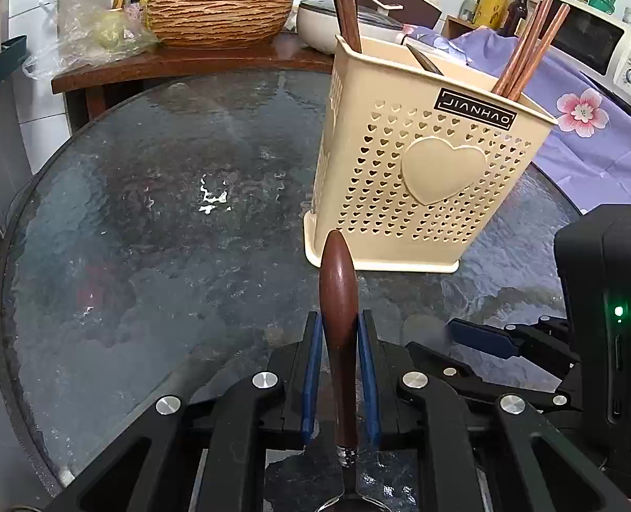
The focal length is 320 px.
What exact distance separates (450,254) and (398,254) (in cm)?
4.5

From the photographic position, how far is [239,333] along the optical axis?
0.194m

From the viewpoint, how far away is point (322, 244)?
22.4cm

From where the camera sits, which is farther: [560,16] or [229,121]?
[229,121]

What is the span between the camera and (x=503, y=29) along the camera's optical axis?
2.422ft

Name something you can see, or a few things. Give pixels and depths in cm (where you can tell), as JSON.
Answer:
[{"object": "woven bowl", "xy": [218, 16], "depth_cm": 50.1}, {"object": "microwave", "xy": [597, 40]}, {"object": "purple flowered cloth", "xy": [617, 147]}, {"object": "wood-handled spoon", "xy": [337, 303], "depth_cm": 11.7}, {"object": "round glass table", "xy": [134, 226]}, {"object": "cream heart-pattern utensil holder", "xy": [425, 179], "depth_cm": 17.5}]

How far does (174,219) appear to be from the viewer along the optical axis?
0.247m

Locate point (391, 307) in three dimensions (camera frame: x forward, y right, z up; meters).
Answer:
(0.227, 0.055, -0.038)

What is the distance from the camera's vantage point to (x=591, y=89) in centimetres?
51.6

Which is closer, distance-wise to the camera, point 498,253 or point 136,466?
point 136,466

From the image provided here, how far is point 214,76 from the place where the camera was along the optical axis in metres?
0.480

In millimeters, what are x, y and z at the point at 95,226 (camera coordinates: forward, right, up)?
(225, -189, 22)

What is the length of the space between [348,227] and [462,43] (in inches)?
41.67

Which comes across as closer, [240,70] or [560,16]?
[560,16]

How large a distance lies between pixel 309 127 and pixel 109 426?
38.4cm

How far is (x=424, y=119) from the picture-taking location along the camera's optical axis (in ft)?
0.477

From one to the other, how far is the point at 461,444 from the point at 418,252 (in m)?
0.190

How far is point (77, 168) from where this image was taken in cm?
26.7
